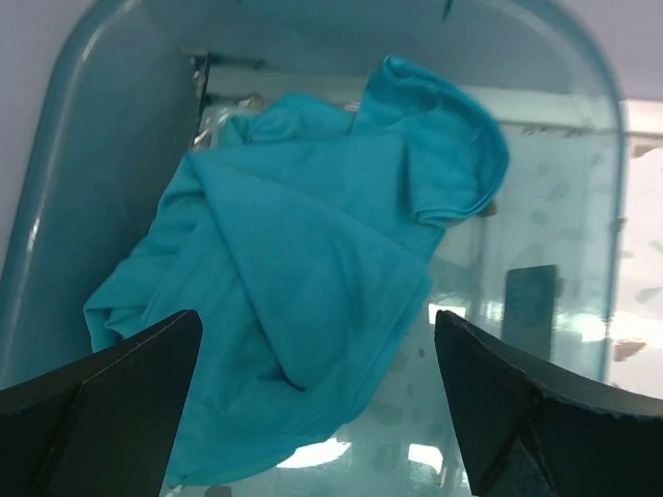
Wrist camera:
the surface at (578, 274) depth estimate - 23 cm.
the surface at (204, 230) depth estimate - 21 cm.
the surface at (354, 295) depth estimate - 21 cm.
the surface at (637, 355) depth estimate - 23 cm.
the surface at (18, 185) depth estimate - 18 cm.
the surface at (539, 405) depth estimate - 7 cm.
